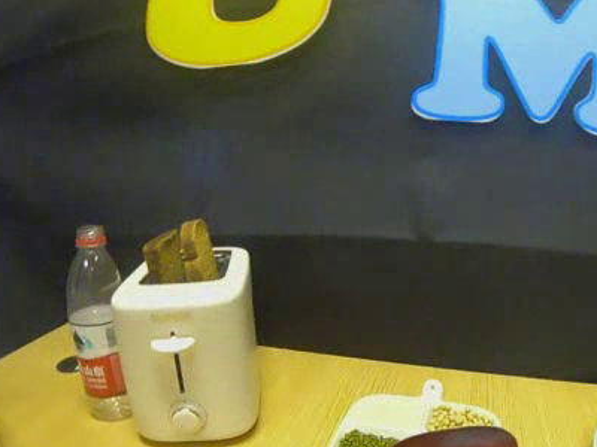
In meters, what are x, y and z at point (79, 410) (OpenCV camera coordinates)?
(-0.273, 0.229, 0.495)

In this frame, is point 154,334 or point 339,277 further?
point 339,277

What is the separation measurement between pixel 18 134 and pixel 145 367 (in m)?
0.618

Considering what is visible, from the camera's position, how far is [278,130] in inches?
25.70

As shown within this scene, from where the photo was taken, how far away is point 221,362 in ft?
1.361

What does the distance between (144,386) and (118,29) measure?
62.7cm

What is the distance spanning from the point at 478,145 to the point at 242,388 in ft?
1.426

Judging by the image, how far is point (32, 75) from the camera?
74.3cm

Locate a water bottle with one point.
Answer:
(96, 325)

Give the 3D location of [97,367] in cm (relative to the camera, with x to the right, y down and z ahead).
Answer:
(-21.8, 15.6, 45.9)

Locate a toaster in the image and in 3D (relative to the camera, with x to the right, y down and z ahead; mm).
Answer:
(184, 362), at (-105, 134, 405)

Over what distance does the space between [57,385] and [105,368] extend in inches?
6.74

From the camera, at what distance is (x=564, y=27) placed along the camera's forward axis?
536mm

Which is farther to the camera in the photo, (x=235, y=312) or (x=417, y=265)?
(x=417, y=265)

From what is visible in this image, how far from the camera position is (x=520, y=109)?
565mm

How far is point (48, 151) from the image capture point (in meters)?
0.745

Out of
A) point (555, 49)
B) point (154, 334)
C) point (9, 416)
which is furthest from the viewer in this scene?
point (555, 49)

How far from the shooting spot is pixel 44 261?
77.4 centimetres

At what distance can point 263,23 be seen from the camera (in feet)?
2.085
